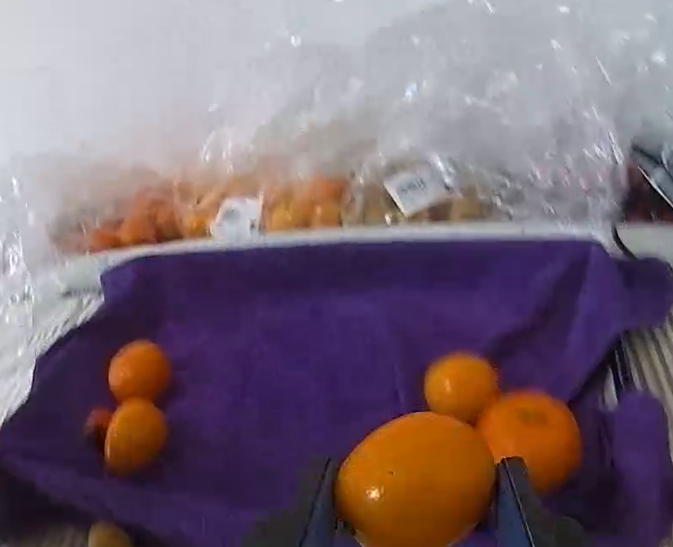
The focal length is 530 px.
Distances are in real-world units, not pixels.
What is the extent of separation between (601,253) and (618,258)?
0.049 ft

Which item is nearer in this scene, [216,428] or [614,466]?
[614,466]

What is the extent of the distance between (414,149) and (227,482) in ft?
0.894

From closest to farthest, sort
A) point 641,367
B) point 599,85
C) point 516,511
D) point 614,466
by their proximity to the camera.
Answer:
point 516,511
point 614,466
point 641,367
point 599,85

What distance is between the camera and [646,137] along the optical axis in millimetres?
300

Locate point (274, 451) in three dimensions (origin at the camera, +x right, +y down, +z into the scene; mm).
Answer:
(-32, 87, 250)

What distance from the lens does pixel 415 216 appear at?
0.381 meters

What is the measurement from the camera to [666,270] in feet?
0.857

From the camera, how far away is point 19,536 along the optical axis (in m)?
0.235

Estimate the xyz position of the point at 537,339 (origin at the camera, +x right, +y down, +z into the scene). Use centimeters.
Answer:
(10.7, 3.4, 26.6)

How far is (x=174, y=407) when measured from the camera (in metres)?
0.293

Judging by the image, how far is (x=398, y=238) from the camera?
33.8cm

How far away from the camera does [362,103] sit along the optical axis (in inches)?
17.41

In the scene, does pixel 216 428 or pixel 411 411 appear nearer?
pixel 411 411

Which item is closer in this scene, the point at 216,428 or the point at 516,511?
the point at 516,511

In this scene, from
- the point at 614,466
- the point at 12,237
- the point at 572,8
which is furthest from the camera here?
the point at 12,237

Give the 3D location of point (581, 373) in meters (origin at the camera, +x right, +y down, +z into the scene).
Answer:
(0.113, 0.045, 0.223)

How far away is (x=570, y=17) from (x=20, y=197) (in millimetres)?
440

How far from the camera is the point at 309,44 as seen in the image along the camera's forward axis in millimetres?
455

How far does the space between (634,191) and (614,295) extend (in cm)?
14.1

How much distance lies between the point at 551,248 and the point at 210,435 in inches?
8.76

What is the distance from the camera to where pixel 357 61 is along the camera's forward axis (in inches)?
17.25

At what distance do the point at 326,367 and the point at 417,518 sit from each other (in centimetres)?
19.7
